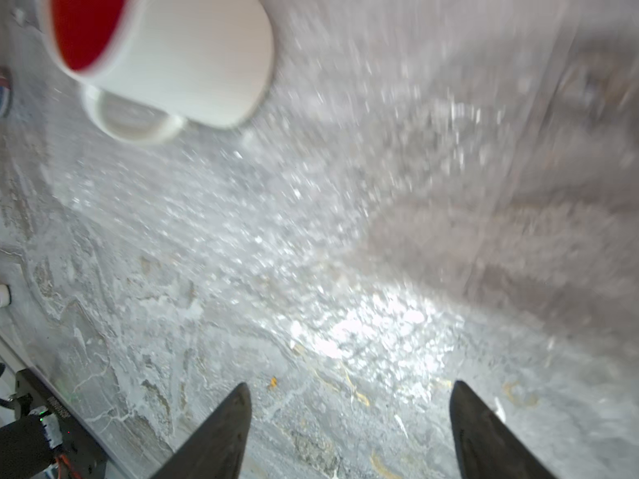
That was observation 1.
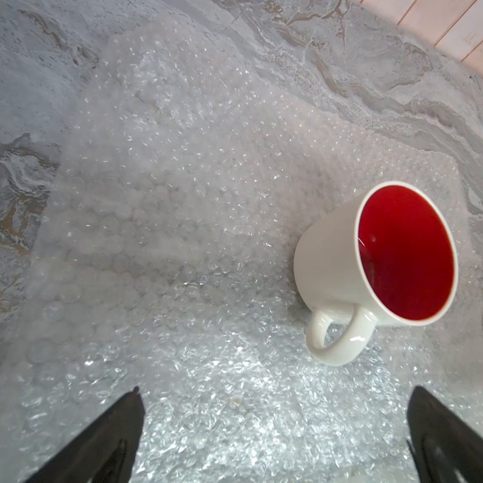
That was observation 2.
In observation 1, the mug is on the left.
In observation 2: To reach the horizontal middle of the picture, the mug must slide left.
